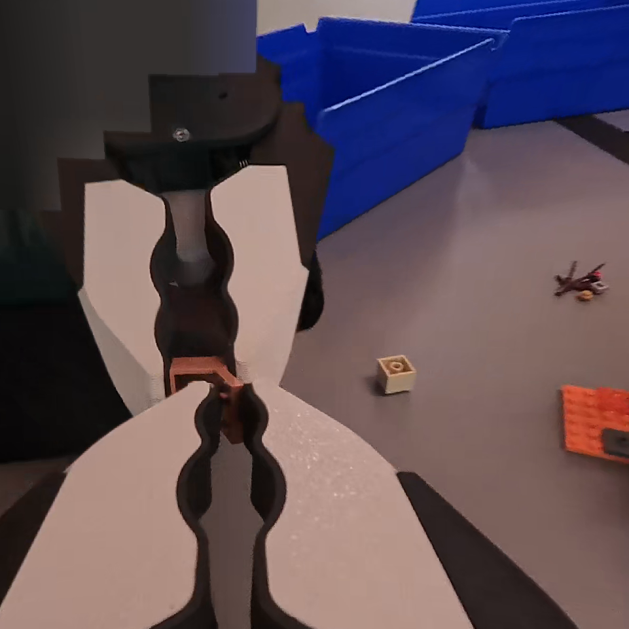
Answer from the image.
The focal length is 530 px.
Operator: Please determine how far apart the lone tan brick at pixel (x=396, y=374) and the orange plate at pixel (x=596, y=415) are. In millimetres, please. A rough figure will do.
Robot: 103 millimetres
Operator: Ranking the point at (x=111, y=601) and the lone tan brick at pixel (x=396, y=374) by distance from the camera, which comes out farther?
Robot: the lone tan brick at pixel (x=396, y=374)
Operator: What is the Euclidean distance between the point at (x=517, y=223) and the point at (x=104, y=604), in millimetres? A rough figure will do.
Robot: 482 millimetres
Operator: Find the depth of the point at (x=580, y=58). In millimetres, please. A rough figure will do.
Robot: 672 millimetres
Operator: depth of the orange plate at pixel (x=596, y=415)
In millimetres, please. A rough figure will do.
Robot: 295 millimetres
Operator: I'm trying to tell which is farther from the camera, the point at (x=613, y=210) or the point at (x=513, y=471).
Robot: the point at (x=613, y=210)
